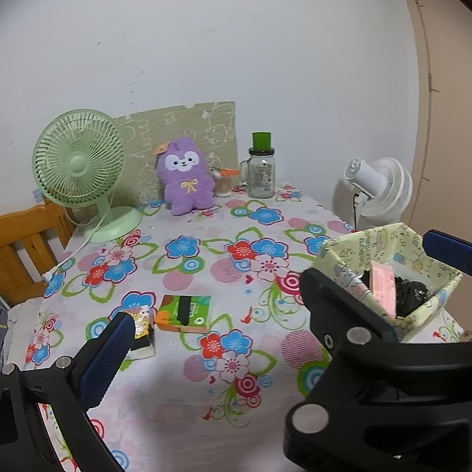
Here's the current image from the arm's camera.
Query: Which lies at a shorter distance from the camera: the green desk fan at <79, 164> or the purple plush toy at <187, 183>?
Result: the green desk fan
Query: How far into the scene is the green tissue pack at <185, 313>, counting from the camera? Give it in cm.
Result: 30.0 centimetres
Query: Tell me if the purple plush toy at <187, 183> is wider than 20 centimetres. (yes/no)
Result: no
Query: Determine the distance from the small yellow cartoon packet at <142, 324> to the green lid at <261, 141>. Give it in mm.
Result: 525 millimetres
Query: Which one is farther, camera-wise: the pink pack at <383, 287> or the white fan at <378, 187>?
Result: the white fan
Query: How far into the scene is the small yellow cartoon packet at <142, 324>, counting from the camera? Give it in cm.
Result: 28.7 centimetres
